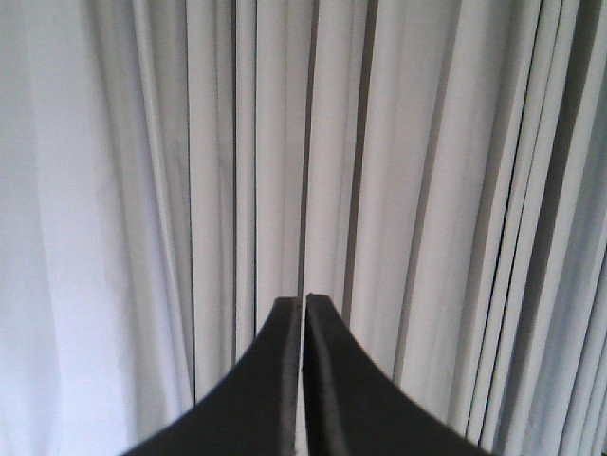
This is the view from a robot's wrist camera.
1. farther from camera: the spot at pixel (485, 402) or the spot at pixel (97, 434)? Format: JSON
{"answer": "spot at pixel (485, 402)"}
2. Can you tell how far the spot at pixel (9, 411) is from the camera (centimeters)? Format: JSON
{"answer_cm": 90.5}
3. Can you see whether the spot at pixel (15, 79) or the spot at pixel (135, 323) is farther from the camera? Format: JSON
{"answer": "spot at pixel (135, 323)"}
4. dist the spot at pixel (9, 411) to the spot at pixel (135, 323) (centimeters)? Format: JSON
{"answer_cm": 27.6}
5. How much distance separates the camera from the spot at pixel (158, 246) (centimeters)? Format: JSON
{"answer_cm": 98.0}
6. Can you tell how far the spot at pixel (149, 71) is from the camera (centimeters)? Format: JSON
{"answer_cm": 85.9}
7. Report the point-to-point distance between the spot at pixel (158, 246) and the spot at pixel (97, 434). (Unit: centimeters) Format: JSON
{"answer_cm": 39.8}
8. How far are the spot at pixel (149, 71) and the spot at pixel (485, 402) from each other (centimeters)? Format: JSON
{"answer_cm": 102.9}
